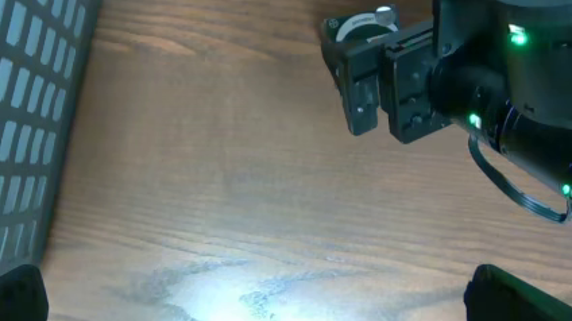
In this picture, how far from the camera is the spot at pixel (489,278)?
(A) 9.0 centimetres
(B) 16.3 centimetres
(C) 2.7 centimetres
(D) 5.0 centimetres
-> A
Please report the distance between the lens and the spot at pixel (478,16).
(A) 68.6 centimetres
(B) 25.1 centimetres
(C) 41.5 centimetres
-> B
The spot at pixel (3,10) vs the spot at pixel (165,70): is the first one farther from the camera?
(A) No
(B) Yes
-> A
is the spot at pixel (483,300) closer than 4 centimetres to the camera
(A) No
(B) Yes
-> A
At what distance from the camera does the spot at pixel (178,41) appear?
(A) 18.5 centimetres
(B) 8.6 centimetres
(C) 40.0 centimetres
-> C
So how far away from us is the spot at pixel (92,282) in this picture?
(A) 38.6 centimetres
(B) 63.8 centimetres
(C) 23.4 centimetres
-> A
